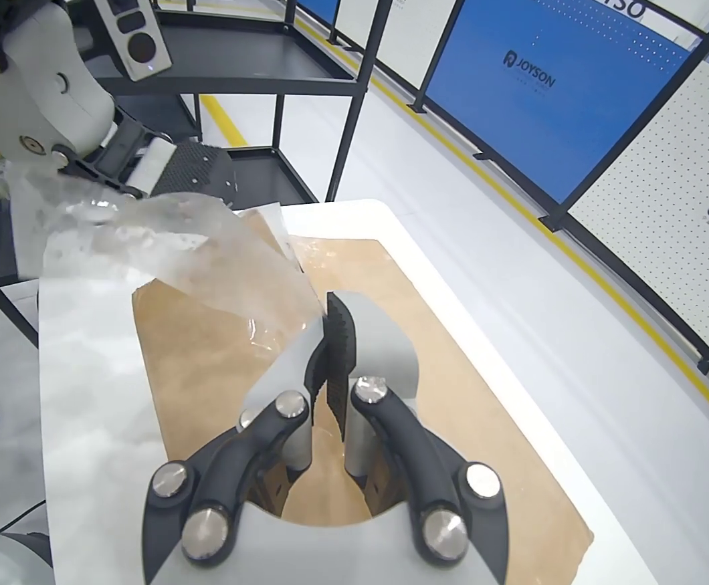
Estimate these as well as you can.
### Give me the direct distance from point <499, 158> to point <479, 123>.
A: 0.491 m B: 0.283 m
B

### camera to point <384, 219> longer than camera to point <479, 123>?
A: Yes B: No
B

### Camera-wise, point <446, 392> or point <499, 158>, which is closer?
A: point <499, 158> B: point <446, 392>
B

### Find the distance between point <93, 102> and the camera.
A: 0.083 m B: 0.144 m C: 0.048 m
B

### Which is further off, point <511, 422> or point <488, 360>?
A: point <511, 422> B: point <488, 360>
B

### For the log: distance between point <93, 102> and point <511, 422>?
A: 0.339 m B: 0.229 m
A

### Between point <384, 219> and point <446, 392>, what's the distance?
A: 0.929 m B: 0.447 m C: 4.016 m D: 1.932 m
B

